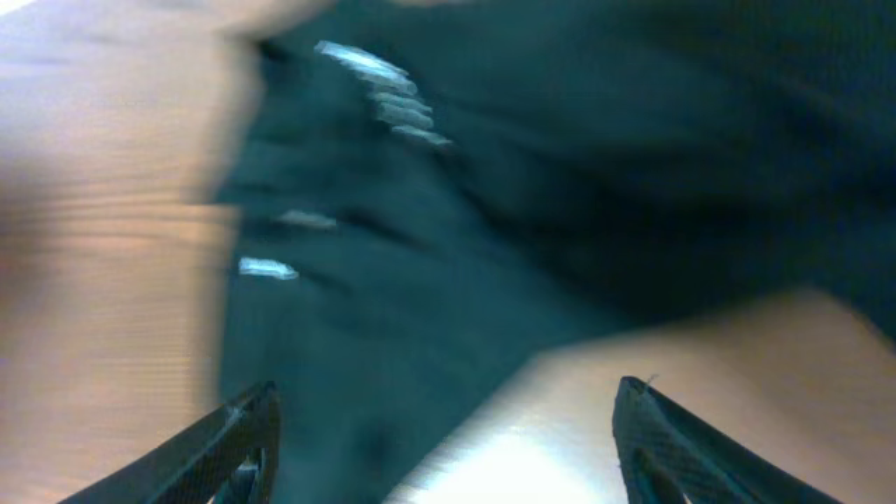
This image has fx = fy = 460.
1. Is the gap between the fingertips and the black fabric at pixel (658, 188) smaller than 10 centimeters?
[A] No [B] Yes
A
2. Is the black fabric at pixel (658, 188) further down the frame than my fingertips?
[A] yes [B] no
B
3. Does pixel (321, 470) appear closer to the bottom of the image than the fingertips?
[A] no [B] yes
B
